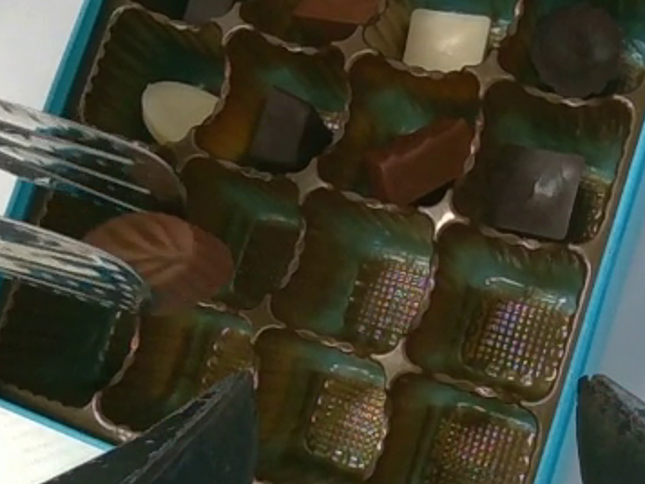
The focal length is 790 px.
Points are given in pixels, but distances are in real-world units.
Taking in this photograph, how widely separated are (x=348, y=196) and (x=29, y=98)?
17.5 centimetres

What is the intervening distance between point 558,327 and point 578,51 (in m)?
0.085

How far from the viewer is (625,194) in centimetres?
18.8

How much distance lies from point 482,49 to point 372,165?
53 mm

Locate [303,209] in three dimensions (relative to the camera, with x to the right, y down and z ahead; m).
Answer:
(-0.005, -0.009, 0.234)

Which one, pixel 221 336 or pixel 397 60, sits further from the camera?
pixel 221 336

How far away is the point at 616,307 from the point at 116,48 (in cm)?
18.4

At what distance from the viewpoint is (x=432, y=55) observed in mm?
255

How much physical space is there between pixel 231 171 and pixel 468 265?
79 mm

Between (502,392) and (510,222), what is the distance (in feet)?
0.174

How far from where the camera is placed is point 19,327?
260 mm

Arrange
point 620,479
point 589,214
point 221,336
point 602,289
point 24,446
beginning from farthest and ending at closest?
point 24,446, point 221,336, point 589,214, point 602,289, point 620,479

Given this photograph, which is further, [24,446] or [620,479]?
[24,446]

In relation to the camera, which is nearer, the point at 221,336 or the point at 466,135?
the point at 466,135

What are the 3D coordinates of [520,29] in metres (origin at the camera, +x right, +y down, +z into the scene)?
(0.059, -0.062, 0.229)

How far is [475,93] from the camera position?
0.228 meters

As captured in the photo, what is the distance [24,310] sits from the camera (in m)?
0.261

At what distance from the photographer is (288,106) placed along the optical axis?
0.265 metres

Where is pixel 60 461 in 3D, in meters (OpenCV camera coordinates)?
(-0.096, 0.082, 0.299)

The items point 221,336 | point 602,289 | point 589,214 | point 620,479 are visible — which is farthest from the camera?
point 221,336

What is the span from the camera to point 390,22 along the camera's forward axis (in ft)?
0.822

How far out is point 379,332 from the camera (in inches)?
9.95

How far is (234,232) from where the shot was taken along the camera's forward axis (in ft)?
0.867
